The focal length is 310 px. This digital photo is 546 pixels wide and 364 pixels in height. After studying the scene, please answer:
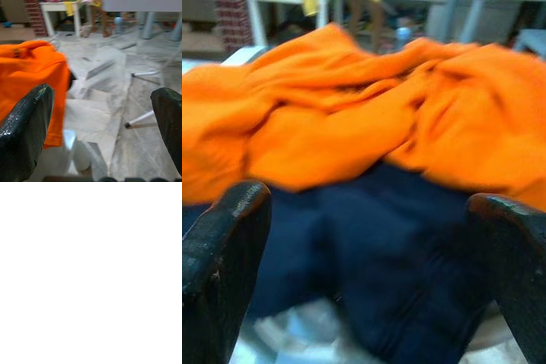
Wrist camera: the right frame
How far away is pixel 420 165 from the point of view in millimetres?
168

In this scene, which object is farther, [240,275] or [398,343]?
[398,343]

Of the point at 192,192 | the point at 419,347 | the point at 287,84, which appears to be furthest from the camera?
the point at 287,84

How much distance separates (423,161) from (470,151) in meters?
0.024

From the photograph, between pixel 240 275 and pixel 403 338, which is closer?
pixel 240 275

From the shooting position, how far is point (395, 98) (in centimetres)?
19.5

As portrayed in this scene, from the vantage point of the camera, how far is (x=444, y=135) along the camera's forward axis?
0.553 ft

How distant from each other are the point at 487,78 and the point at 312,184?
12.0 cm

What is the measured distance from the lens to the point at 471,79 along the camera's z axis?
18.7cm

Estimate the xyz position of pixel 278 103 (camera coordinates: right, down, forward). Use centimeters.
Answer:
(-5.9, -5.3, 20.8)

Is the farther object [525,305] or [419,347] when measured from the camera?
[419,347]

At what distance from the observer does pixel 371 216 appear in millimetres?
155

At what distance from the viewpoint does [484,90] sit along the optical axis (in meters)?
0.178

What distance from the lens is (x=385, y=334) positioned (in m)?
0.148

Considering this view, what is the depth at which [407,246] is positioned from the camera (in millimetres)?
149

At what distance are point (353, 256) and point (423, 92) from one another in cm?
11.1

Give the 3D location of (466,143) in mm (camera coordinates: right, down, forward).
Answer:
(53, -20, 163)

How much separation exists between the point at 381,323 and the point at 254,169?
0.357 ft

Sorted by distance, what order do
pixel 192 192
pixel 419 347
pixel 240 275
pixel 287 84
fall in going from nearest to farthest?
pixel 240 275
pixel 419 347
pixel 192 192
pixel 287 84

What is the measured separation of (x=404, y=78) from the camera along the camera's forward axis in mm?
247

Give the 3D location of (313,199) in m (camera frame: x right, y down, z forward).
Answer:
(-0.028, 0.010, 0.170)

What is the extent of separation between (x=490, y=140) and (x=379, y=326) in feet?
0.360

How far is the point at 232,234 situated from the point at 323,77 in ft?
0.620
